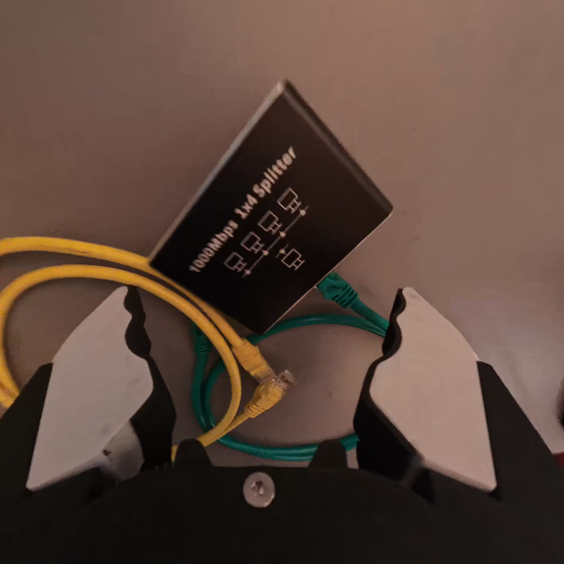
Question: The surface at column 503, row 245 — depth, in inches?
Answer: 6.3 in

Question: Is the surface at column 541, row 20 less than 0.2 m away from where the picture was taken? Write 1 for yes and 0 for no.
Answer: 1

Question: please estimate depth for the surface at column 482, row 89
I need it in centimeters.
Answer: 12.5 cm

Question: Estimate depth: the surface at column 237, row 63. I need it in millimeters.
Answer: 109 mm

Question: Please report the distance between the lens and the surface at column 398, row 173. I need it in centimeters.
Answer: 13.6 cm

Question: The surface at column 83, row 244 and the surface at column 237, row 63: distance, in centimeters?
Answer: 9.6 cm

